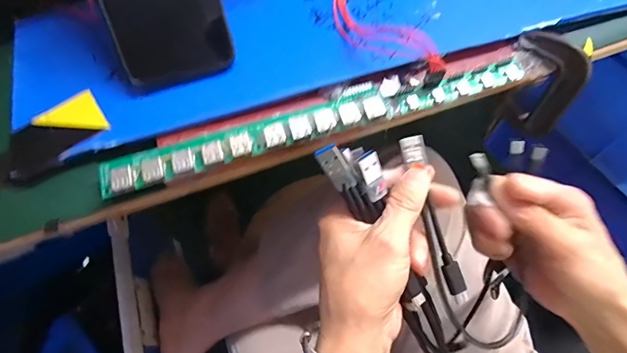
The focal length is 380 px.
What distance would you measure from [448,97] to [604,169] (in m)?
0.44

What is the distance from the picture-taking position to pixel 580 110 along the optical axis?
21.40 inches

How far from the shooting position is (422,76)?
28.0cm

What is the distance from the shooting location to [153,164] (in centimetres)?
25.1

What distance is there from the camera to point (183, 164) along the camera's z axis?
25.2 cm

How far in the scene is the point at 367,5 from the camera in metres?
0.31

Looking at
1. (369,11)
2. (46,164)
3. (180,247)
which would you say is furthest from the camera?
(180,247)

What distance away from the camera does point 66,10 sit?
30.9cm

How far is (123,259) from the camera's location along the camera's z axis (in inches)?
19.70

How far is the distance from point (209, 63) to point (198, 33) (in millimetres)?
21

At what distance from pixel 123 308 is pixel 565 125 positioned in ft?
2.18

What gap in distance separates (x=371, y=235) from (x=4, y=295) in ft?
2.03

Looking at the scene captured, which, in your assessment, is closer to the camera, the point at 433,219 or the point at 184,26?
the point at 433,219

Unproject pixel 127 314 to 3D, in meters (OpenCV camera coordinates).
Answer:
(-0.228, 0.168, 0.468)

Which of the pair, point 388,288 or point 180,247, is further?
point 180,247

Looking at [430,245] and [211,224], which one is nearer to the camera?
[430,245]

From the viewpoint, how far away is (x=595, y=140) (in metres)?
0.55

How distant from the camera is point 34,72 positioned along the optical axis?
28.6cm

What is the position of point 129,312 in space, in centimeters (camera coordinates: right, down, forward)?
(-22.7, 16.7, 47.0)

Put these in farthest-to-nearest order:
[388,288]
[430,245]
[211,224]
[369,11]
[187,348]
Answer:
[211,224] → [187,348] → [369,11] → [430,245] → [388,288]

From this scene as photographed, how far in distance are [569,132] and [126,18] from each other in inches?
23.61

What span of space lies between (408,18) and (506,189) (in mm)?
151

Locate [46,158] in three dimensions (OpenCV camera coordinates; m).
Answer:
(-0.183, -0.012, 0.261)
